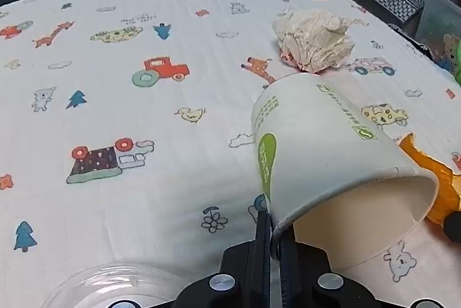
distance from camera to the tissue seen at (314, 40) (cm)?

Its depth is about 23 cm.

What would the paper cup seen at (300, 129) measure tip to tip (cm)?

Probably 9 cm.

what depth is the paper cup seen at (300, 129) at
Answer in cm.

13 cm from the camera.

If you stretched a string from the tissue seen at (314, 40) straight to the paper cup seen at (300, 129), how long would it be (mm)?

Straight line: 124 mm.

